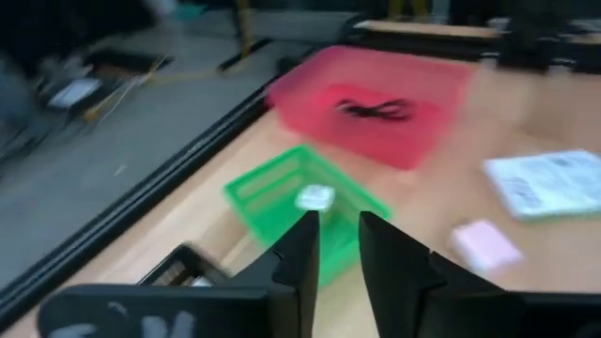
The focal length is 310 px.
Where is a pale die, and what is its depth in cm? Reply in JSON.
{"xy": [315, 198], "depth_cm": 32.6}
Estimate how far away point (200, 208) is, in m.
0.391
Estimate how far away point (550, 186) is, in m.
0.326
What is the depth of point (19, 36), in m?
2.628
